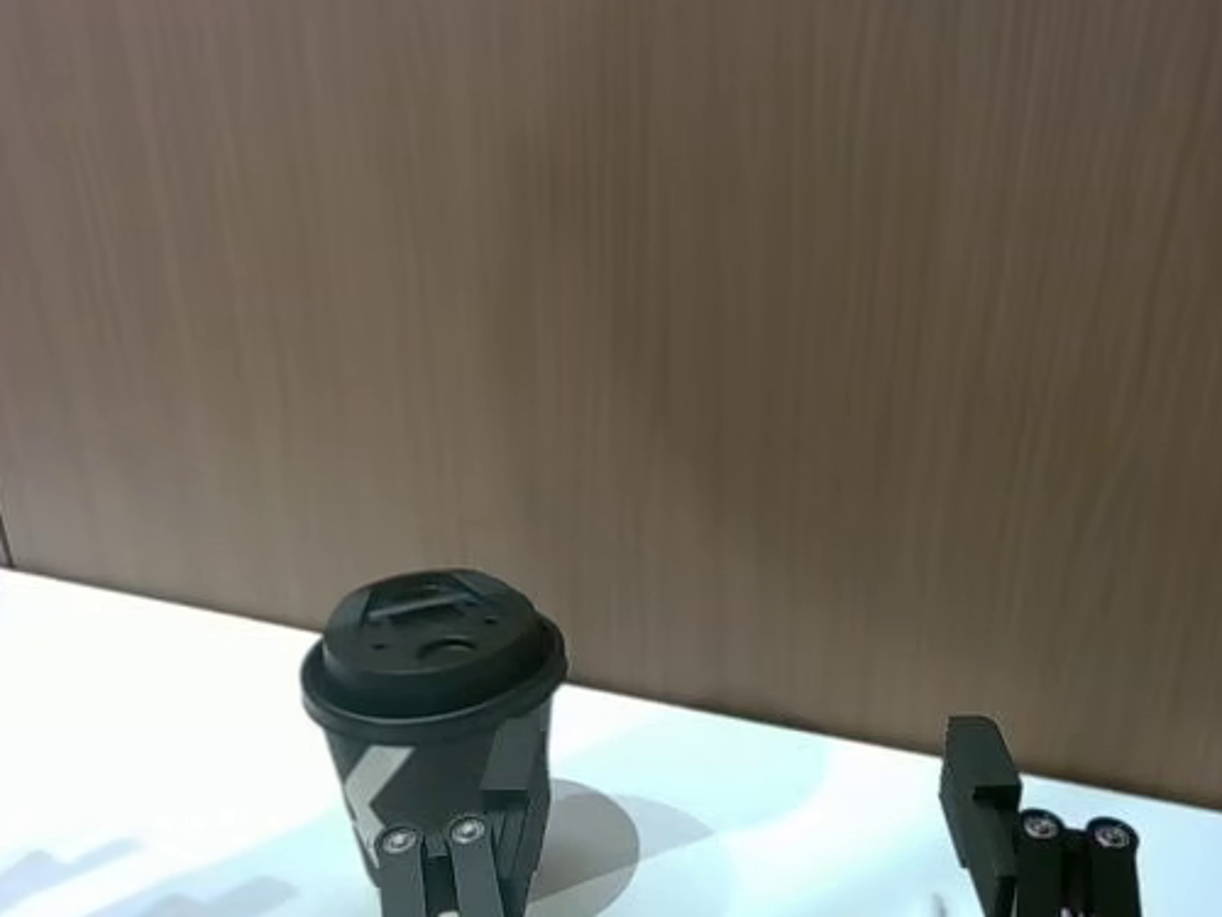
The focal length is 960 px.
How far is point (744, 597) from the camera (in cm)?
45.1
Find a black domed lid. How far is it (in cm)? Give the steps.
Location: (424, 644)
Edge pixels: (316, 660), (550, 626)
Apparent size = √((550 - 316)² + (660 - 626)²) = 236 px
Actual size ≈ 7.8 cm
Distance from the camera = focal length × actual size / apparent size = 960 × 7.8 / 236 = 31.7 cm
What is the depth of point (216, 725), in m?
0.458
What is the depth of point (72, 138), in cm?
48.0
